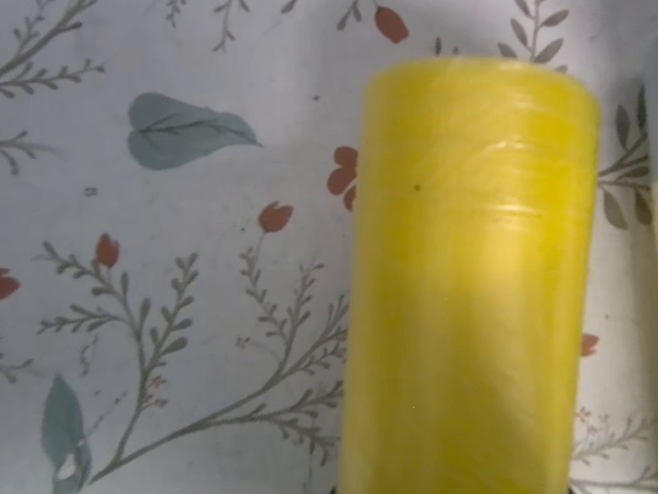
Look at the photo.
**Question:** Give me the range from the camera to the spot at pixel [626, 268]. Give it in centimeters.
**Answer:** I'd say 9.9 cm.

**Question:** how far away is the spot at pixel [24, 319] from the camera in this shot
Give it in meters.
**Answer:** Maybe 0.134 m.

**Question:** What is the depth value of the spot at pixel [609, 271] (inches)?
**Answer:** Approximately 3.9 in.

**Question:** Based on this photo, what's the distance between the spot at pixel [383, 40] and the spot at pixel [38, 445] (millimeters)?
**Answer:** Roughly 125 mm in a straight line.

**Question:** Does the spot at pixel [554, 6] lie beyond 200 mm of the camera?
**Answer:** nope

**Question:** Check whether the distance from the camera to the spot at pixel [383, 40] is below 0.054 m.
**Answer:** nope

